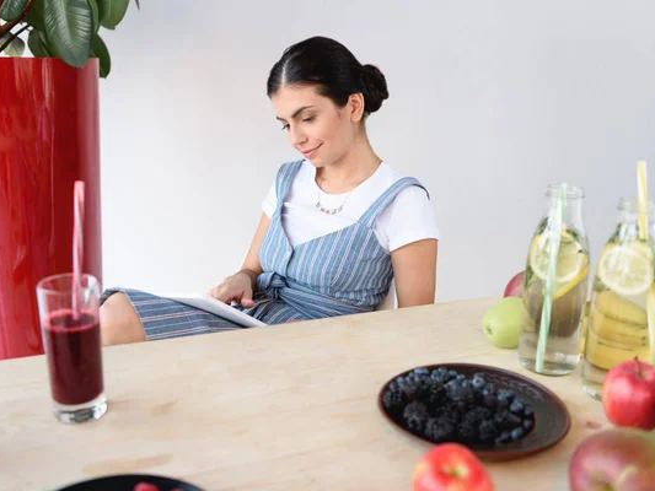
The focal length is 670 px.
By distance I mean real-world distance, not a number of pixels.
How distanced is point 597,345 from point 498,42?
6.68 ft

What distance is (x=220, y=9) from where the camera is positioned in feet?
7.44

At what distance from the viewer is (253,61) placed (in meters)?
2.35

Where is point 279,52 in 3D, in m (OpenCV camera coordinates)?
(-0.17, -0.69, 2.37)

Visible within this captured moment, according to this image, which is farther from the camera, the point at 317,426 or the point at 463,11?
the point at 463,11

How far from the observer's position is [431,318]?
4.01 feet

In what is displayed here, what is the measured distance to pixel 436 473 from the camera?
25.4 inches

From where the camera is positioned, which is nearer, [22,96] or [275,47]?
[22,96]

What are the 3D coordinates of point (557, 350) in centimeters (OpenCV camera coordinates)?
(35, 16, 101)

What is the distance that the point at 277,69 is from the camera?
1674mm

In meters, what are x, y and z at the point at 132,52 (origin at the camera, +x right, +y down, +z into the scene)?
(-0.65, -0.64, 2.21)

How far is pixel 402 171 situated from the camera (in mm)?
2690

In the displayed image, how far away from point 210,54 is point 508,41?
1220 millimetres

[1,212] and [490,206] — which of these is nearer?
[1,212]

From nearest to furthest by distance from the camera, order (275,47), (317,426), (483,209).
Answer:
(317,426), (275,47), (483,209)

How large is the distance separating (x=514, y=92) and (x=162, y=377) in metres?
2.24

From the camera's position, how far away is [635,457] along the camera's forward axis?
0.64m

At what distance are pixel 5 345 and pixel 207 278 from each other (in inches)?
36.7

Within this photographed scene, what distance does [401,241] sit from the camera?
1.59 m

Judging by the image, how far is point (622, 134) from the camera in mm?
3049

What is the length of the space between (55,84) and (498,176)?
1875 mm

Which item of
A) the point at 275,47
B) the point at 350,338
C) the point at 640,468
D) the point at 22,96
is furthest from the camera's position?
the point at 275,47

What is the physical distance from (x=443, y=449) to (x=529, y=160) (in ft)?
7.98
